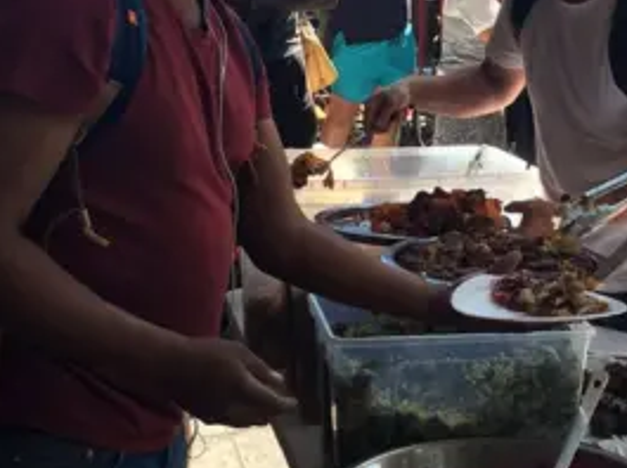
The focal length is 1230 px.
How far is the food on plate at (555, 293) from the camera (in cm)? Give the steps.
Endpoints: (494, 303), (604, 303)
True size ≈ 18.3 cm
Size in pixels = 604 - 494 = 110 px
Depth = focal length * true size / size in pixels = 1230 * 18.3 / 110 = 204.6 cm
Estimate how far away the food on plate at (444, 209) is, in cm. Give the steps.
Endpoints: (369, 220), (501, 204)
True size ≈ 31.0 cm
Size in pixels = sqrt((501 - 369)^2 + (220 - 204)^2) = 133 px
Depth = focal length * true size / size in pixels = 1230 * 31.0 / 133 = 286.7 cm
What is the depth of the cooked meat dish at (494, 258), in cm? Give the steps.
Endpoints: (391, 257), (589, 252)
True size ≈ 38.6 cm
Size in pixels = sqrt((589 - 391)^2 + (257 - 252)^2) = 198 px
Depth = focal length * true size / size in pixels = 1230 * 38.6 / 198 = 239.8 cm
